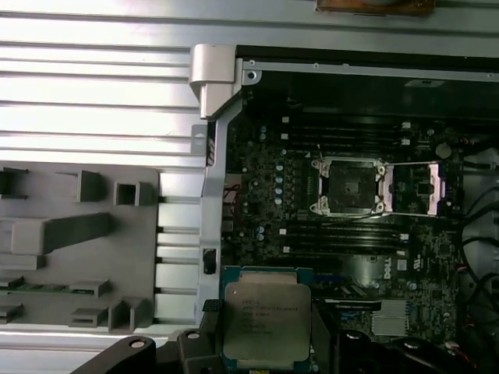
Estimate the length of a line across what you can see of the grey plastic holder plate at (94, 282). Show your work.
Real size: about 20.2 cm
Edge pixels: (73, 325), (80, 164)
Apparent size = sqrt((80 - 73)^2 + (325 - 164)^2) = 161 px
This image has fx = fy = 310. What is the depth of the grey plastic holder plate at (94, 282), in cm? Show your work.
Distance from the camera = focal length * real size / apparent size = 310 * 20.2 / 161 = 38.9 cm
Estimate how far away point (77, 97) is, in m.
0.409
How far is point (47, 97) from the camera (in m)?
0.409
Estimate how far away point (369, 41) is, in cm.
41.3
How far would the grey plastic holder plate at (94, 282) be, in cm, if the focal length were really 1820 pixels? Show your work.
Distance from the camera = focal length * real size / apparent size = 1820 * 20.2 / 161 = 228.3 cm
